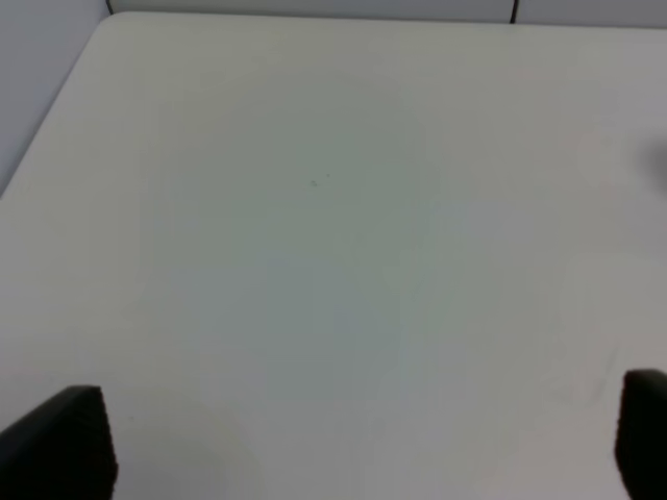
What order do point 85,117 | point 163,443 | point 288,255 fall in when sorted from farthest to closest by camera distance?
point 85,117
point 288,255
point 163,443

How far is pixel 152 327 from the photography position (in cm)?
40.4

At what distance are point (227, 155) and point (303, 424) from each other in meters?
0.240

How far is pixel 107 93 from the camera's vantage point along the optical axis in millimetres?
568

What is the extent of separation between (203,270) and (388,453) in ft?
0.576

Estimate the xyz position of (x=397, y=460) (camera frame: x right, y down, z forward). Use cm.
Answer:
(3.5, 11.6, 34.4)

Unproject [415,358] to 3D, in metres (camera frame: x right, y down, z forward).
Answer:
(0.050, 0.068, 0.384)

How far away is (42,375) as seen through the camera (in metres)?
0.383

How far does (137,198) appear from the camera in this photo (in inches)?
18.93

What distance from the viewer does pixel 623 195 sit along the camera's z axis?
471 mm

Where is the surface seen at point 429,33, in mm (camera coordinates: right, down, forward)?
(95, -207, 620)

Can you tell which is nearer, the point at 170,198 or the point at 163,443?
the point at 163,443

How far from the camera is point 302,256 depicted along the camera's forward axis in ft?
1.442

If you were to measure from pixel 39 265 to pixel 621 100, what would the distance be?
0.480 meters

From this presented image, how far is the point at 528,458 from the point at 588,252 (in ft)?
0.524

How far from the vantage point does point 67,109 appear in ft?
1.815

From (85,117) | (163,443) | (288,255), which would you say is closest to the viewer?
(163,443)

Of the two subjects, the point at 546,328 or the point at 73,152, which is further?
the point at 73,152

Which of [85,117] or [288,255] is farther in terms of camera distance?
[85,117]

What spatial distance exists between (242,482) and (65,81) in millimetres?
420

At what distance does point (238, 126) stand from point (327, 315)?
0.208 m

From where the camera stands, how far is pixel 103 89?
1.881 ft

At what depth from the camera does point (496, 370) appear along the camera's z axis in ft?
1.240
